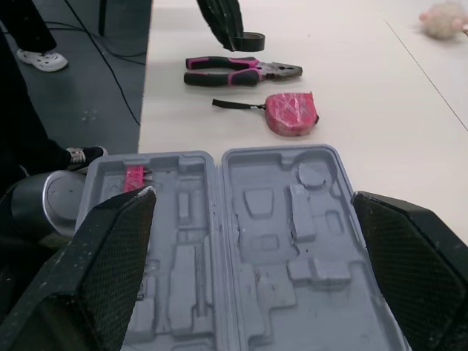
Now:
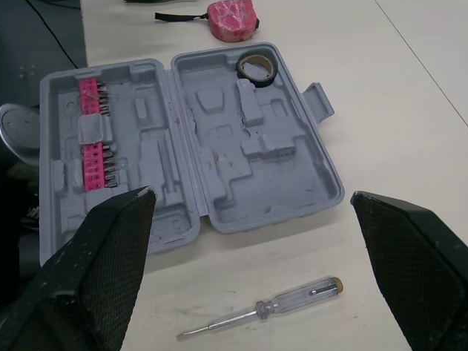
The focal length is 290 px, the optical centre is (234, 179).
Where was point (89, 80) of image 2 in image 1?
[136, 167]
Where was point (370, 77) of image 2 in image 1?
[441, 193]
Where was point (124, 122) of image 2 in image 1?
[163, 217]
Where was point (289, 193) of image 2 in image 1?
[339, 336]
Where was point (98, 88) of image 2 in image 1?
[143, 176]
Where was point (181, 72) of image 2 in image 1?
[231, 167]
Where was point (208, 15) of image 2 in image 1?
[265, 107]
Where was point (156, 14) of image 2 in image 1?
[214, 100]
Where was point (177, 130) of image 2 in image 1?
[218, 240]
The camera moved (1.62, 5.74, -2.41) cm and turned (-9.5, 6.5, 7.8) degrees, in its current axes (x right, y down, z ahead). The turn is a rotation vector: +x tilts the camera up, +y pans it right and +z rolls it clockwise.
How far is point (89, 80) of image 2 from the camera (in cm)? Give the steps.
In image 1: (136, 167)
Lens distortion: small
With the camera's turn undone = (136, 167) rotated by (9.5, -6.5, -7.8) degrees = (91, 133)
Parallax in y = 133 - 80 = 53 px
Pixels from centre = 133 - 179 = -46 px
Depth = (focal length * move down - pixels from centre * move ahead) / parallax = (290 * 5.74 - (-46) * (-2.41)) / 53 = (1664.6 - 110.86) / 53 = 1553.74 / 53 = 29.3 cm
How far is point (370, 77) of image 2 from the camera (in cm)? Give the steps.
In image 1: (441, 193)
Lens distortion: small
With the camera's turn undone = (441, 193) rotated by (9.5, -6.5, -7.8) degrees = (394, 121)
Parallax in y = 121 - 77 = 44 px
Pixels from centre = 121 - 179 = -58 px
Depth = (focal length * move down - pixels from centre * move ahead) / parallax = (290 * 5.74 - (-58) * (-2.41)) / 44 = (1664.6 - 139.78) / 44 = 1524.82 / 44 = 34.7 cm
